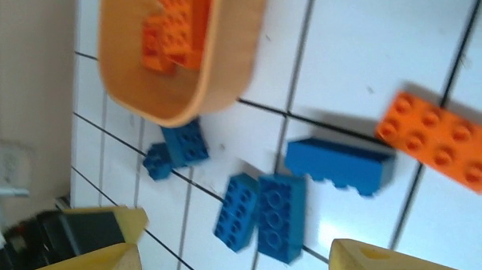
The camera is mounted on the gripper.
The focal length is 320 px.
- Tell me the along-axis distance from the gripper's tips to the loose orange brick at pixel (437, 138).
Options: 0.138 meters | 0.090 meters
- 0.090 meters
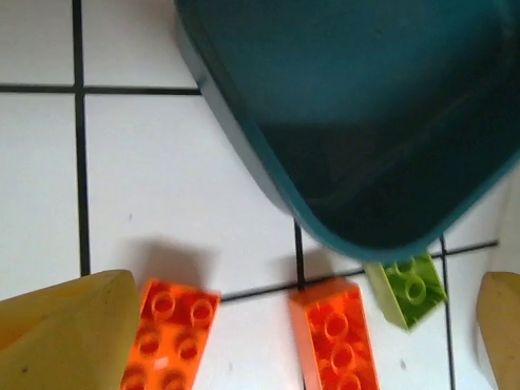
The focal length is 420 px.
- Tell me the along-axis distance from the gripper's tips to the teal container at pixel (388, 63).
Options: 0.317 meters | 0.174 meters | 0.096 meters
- 0.174 meters
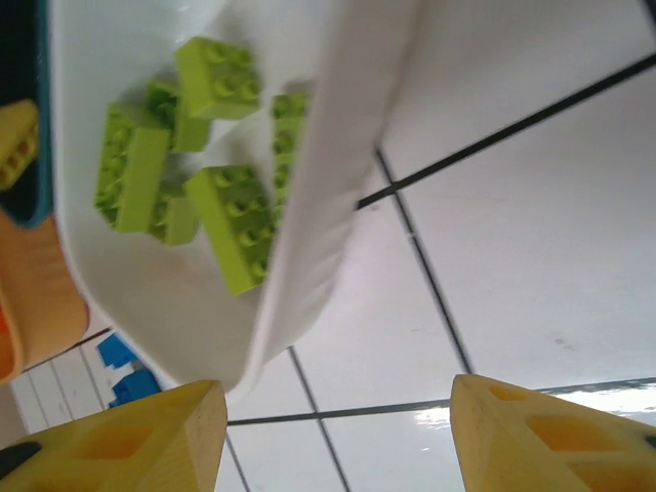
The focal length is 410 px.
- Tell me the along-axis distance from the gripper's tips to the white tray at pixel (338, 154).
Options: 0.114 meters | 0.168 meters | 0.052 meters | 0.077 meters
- 0.077 meters
